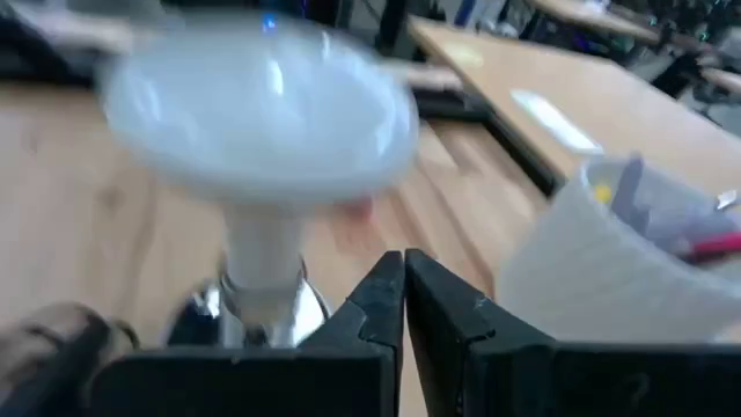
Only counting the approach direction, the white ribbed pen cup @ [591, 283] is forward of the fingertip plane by 8.8 centimetres.
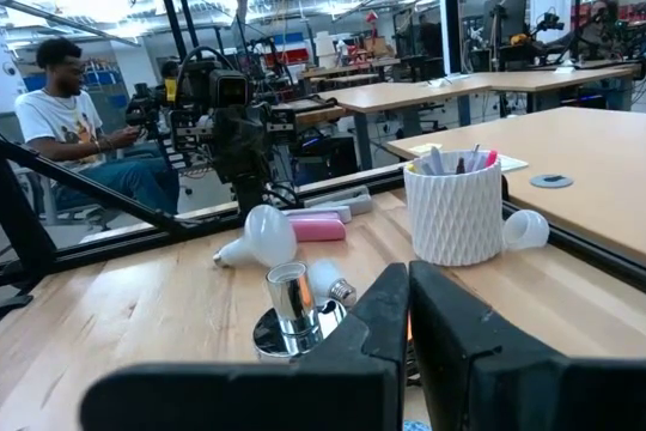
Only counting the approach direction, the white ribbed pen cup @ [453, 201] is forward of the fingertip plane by 33.1 centimetres.
